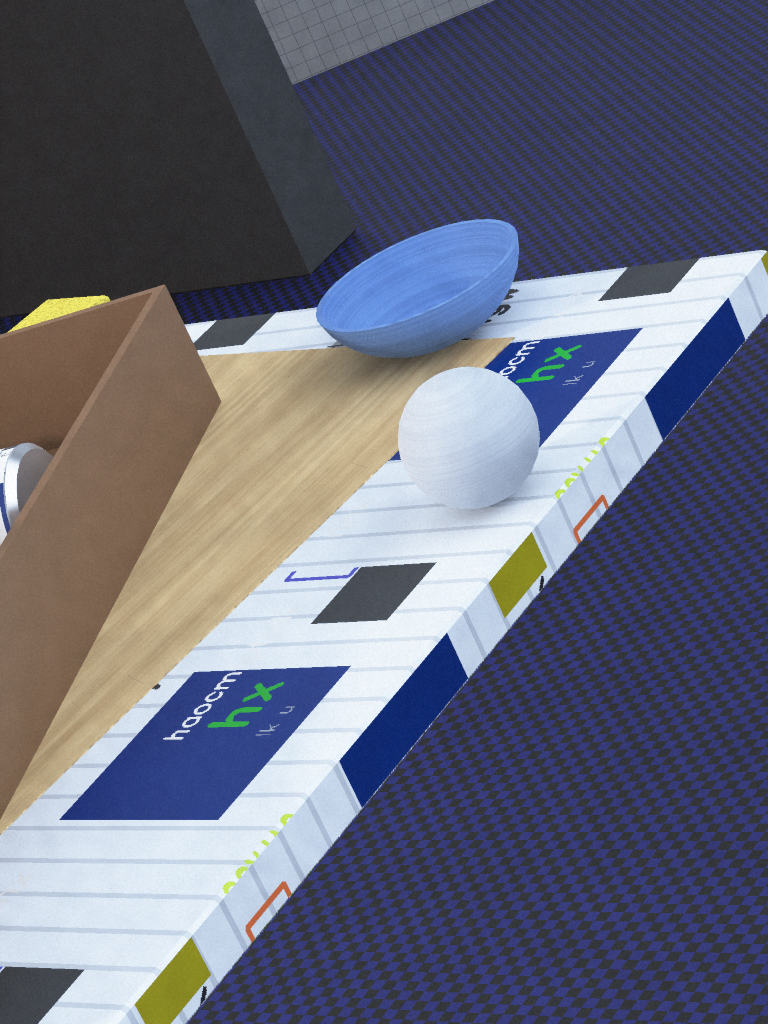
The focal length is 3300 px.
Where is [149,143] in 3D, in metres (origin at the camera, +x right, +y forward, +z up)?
(-0.271, 3.817, 0.426)

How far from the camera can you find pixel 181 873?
1.372 metres

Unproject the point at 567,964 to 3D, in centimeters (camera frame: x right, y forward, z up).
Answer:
(13.1, 236.2, -32.4)

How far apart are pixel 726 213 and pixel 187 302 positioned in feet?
2.423

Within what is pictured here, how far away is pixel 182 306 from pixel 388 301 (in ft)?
6.925

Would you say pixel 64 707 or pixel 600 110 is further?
pixel 600 110

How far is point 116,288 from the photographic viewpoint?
156.90 inches

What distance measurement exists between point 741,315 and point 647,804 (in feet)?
2.933

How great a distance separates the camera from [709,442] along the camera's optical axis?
3.006 metres

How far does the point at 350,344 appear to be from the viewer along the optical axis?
1.738 meters

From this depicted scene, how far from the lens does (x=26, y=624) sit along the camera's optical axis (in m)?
1.547

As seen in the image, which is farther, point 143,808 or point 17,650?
point 17,650

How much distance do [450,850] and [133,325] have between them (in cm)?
91.4

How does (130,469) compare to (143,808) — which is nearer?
(143,808)

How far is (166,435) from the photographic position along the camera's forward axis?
1.738 m

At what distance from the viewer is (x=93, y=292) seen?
13.157 ft

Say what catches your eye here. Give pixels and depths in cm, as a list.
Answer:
- bowl (421, 287): 180.6 cm

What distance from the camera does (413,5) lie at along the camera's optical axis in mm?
4450
